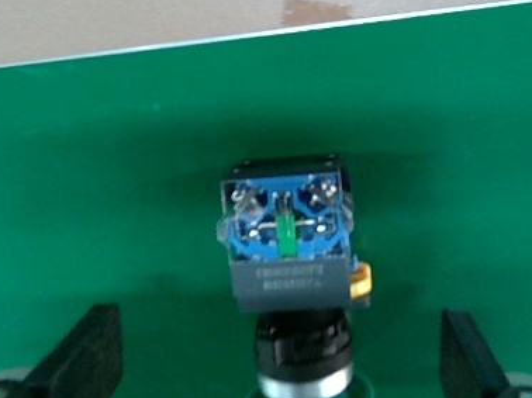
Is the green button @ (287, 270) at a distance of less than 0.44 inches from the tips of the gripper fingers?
No
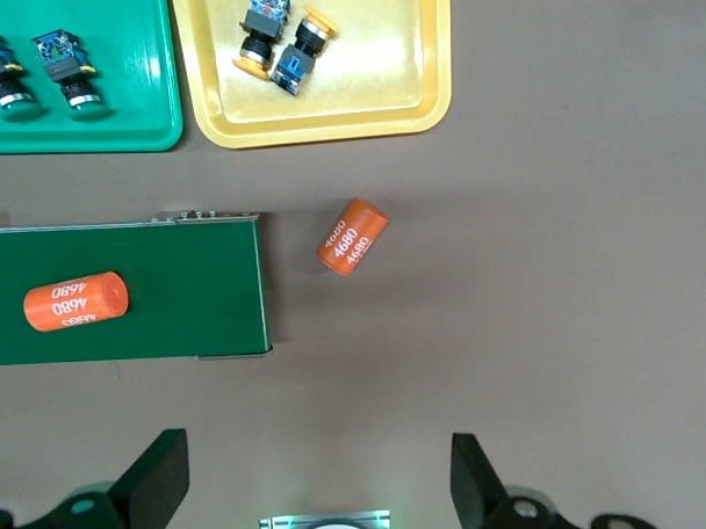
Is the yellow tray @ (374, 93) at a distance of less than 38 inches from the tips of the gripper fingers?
Yes
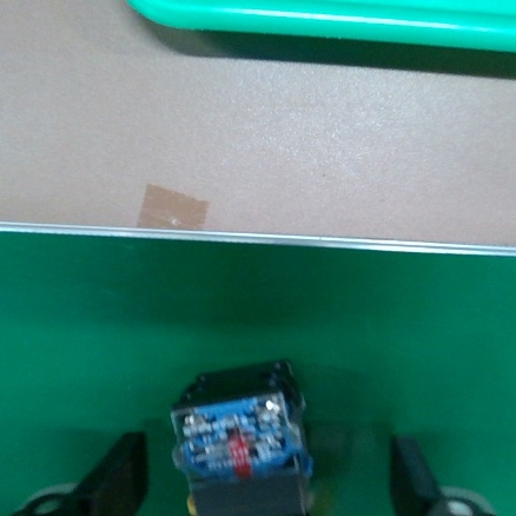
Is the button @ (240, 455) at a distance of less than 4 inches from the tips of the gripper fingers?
Yes
